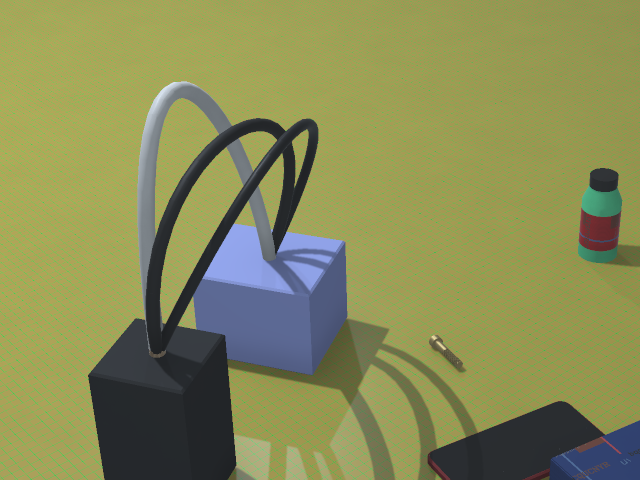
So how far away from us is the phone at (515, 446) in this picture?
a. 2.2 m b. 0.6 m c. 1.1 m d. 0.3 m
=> c
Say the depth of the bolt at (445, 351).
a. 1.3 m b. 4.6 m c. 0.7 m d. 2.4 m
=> a
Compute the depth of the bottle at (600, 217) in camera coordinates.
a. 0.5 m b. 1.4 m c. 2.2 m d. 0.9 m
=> b
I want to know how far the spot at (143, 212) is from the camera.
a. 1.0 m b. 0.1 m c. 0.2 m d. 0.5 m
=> a
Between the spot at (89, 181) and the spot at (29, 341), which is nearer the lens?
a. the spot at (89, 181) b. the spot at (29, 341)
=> b
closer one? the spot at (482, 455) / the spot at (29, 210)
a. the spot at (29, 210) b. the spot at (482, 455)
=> b
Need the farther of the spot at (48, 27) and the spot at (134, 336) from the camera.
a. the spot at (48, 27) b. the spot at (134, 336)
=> a
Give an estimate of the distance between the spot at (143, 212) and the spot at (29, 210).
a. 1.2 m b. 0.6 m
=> b
